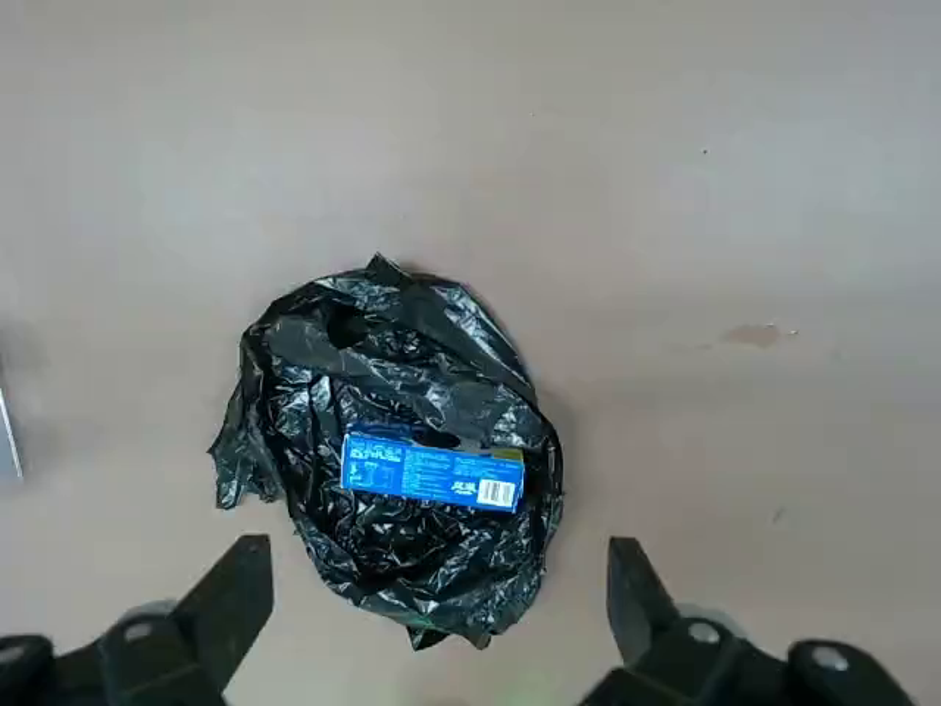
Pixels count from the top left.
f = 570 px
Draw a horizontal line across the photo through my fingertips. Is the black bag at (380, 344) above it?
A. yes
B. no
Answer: A
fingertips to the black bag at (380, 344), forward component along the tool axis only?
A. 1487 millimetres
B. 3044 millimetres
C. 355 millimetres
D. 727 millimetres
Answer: C
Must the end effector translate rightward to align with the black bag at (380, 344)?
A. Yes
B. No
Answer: B
